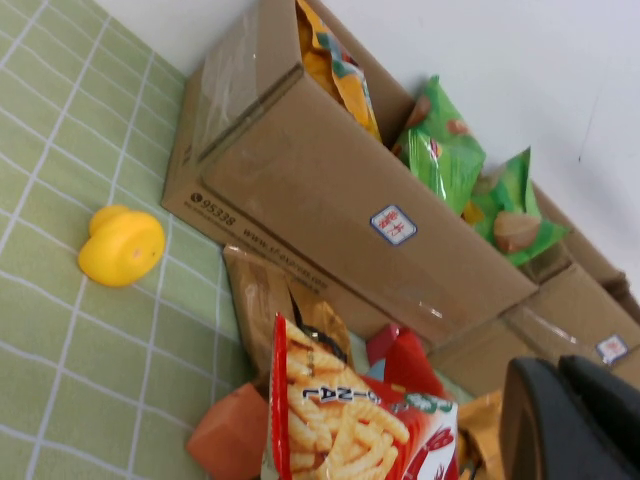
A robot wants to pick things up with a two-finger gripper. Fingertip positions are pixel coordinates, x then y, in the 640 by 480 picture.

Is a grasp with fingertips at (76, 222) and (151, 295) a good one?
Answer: Yes

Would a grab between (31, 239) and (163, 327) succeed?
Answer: No

